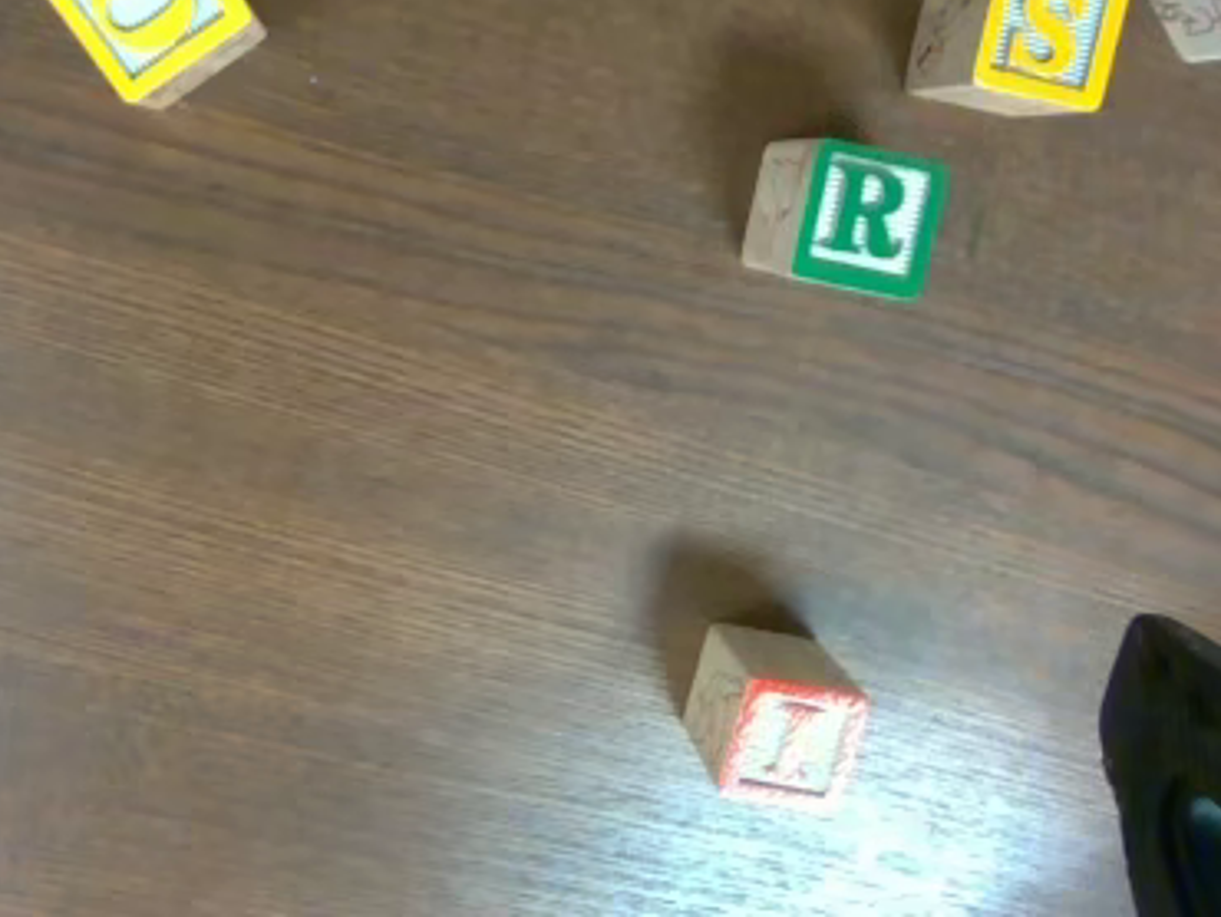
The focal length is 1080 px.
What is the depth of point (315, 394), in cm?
25.0
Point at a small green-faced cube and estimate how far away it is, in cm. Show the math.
Pixel: (849, 202)
Opposite edges: (757, 196), (934, 235)
Apparent size = sqrt((934 - 757)**2 + (235 - 196)**2) = 181 px
Actual size ~ 3.9 cm
Distance from the camera = focal length * actual size / apparent size = 1080 * 3.9 / 181 = 23.3 cm
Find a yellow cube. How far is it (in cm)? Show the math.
Pixel: (1024, 4)
Opposite edges: (925, 8), (1112, 51)
Apparent size = sqrt((1112 - 925)**2 + (51 - 8)**2) = 192 px
Actual size ~ 4.0 cm
Distance from the camera = focal length * actual size / apparent size = 1080 * 4.0 / 192 = 22.5 cm
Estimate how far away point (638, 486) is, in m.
0.262
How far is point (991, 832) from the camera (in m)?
0.288
